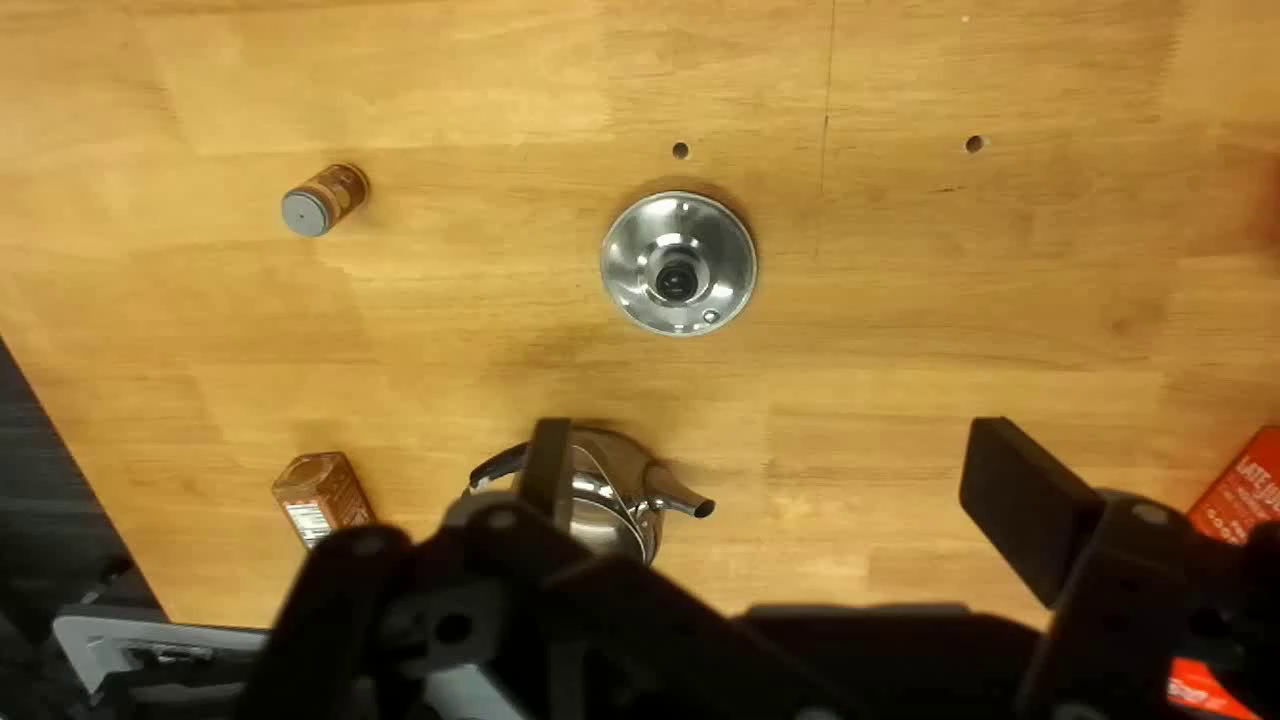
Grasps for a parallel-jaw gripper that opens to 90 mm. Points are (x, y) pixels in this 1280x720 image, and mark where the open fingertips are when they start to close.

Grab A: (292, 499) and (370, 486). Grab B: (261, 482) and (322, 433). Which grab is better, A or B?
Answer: A

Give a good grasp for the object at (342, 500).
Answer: [[273, 461], [372, 518]]

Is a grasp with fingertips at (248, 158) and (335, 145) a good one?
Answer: No

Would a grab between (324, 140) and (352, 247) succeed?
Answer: Yes

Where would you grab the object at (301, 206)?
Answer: [[300, 160], [359, 232]]

